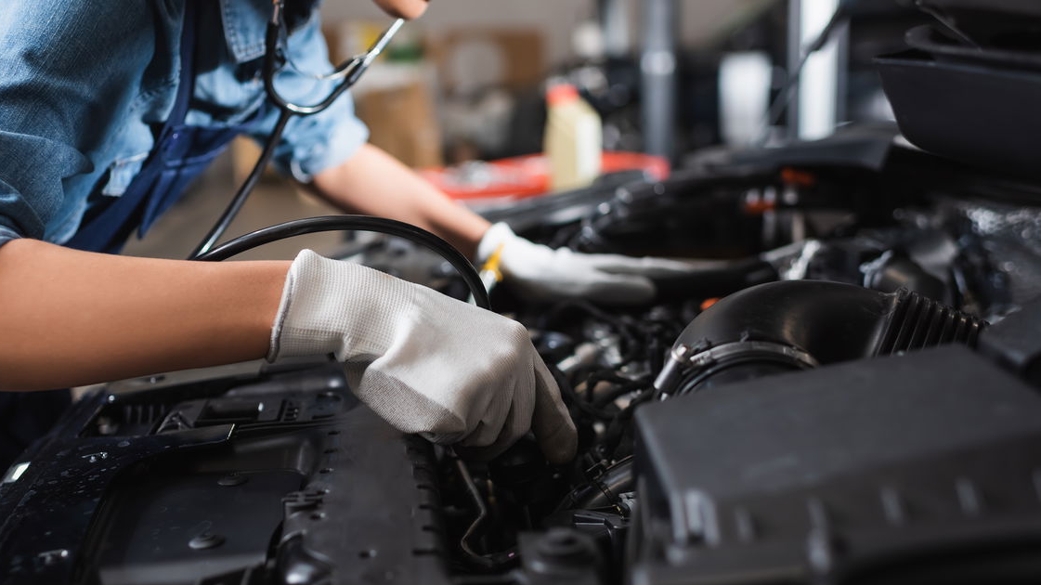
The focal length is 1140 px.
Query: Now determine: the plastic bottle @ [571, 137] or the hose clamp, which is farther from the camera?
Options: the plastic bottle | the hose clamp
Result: the plastic bottle
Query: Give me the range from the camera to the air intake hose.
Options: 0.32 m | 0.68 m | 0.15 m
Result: 0.68 m
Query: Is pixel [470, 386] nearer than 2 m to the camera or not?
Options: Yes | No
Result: Yes
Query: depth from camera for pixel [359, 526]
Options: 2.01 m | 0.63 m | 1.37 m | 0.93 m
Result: 0.63 m
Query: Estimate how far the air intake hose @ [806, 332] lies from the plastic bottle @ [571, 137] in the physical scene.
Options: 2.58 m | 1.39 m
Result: 1.39 m
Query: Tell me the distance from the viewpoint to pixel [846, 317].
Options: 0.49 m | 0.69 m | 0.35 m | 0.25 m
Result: 0.69 m
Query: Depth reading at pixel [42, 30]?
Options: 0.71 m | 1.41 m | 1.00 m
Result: 0.71 m
